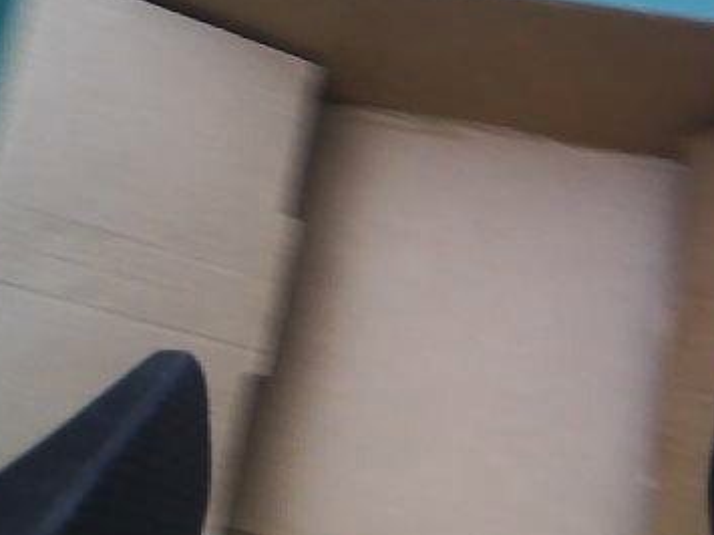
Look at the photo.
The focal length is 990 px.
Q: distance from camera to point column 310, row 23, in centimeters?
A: ~33.1 cm.
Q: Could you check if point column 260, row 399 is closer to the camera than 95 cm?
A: Yes.
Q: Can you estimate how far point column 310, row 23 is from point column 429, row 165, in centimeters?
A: ~10.1 cm.
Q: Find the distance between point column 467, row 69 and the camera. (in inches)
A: ~13.3 in.
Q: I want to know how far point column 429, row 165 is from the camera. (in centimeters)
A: ~41.2 cm.
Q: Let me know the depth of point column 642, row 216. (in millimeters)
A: ~376 mm.
